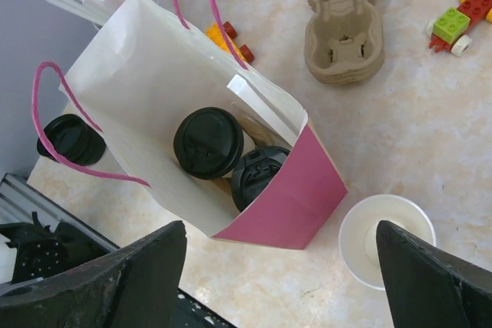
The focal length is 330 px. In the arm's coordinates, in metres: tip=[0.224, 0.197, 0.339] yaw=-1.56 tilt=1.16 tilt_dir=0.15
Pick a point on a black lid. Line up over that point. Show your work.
Black lid: pixel (209, 140)
Where the gripper would land: (341, 251)
Offset right in the picture: about -0.153 m
Offset up in the picture: about 0.132 m
Picture right, in the arm's axes = (cos(yaw), sin(yaw)) = (cos(-1.56), sin(-1.56)) = (0.011, -1.000)
Picture up, in the arm's axes = (-sin(yaw), cos(yaw)) = (1.000, 0.011)
Move = offset right * picture right + offset up * picture up = -0.153 * (0.011, -1.000) + 0.132 * (1.000, 0.011) = (0.130, 0.154) m
Target = tip + move = (0.224, 0.197) + (0.130, 0.154) = (0.354, 0.351) m
Length of the move = sqrt(0.130^2 + 0.154^2) = 0.202 m
Lined up to begin with (within 0.02 m)? 0.202 >= 0.02, so no
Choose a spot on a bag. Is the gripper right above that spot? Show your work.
Bag: pixel (150, 72)
Where the gripper would land: (341, 251)
Offset right in the picture: about -0.183 m
Offset up in the picture: about 0.183 m
Picture right, in the arm's axes = (cos(yaw), sin(yaw)) = (cos(-1.56), sin(-1.56)) = (0.011, -1.000)
Picture up, in the arm's axes = (-sin(yaw), cos(yaw)) = (1.000, 0.011)
Move = offset right * picture right + offset up * picture up = -0.183 * (0.011, -1.000) + 0.183 * (1.000, 0.011) = (0.181, 0.185) m
Target = tip + move = (0.224, 0.197) + (0.181, 0.185) = (0.405, 0.382) m
Length of the move = sqrt(0.181^2 + 0.185^2) = 0.259 m
Lined up (within 0.02 m)? 0.259 >= 0.02, so no
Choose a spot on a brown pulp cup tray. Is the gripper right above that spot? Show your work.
Brown pulp cup tray: pixel (344, 33)
Where the gripper would land: (341, 251)
Offset right in the picture: about 0.004 m
Offset up in the picture: about 0.316 m
Picture right, in the arm's axes = (cos(yaw), sin(yaw)) = (cos(-1.56), sin(-1.56)) = (0.011, -1.000)
Picture up, in the arm's axes = (-sin(yaw), cos(yaw)) = (1.000, 0.011)
Move = offset right * picture right + offset up * picture up = 0.004 * (0.011, -1.000) + 0.316 * (1.000, 0.011) = (0.316, -0.001) m
Target = tip + move = (0.224, 0.197) + (0.316, -0.001) = (0.540, 0.196) m
Length of the move = sqrt(0.316^2 + (-0.001)^2) = 0.316 m
Lined up (within 0.02 m)? 0.316 >= 0.02, so no
